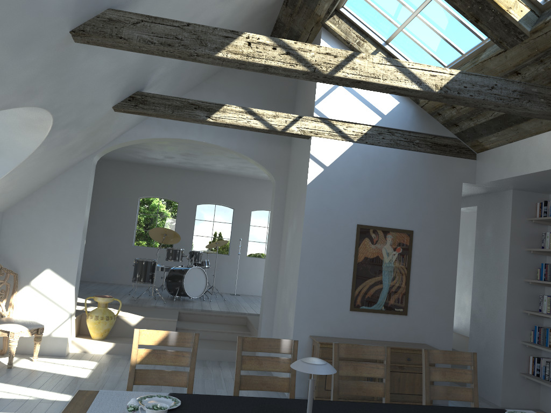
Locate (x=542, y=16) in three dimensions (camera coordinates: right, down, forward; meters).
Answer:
(2.24, -1.59, 4.00)

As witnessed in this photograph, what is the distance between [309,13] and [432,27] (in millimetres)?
1532

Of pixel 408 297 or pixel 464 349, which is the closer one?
pixel 408 297

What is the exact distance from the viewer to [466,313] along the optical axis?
8731 millimetres

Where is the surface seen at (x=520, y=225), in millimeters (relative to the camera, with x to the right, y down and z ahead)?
(3189, 242, 6222)

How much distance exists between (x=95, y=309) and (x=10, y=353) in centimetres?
140

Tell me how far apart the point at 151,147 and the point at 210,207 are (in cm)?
296

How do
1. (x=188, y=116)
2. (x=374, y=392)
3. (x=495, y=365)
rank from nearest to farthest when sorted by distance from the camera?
(x=374, y=392) < (x=188, y=116) < (x=495, y=365)

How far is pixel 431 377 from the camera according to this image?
148 inches

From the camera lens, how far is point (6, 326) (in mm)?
5609

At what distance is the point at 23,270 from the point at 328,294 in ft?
13.2

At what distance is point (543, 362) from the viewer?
5.90 m

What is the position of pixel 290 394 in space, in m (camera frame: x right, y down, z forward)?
(0.11, 1.39, 3.51)

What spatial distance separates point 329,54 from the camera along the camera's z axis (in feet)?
12.6

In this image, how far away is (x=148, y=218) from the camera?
38.5 feet

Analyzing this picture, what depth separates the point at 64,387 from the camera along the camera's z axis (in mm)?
5049

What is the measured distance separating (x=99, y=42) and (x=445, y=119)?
13.8 feet

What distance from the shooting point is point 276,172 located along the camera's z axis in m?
7.00

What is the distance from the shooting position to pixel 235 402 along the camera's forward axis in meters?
2.83

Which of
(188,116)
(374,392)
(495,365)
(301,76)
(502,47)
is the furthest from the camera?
(495,365)

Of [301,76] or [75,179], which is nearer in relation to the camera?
[301,76]

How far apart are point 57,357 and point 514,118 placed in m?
6.23

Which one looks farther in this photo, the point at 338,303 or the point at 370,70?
the point at 338,303
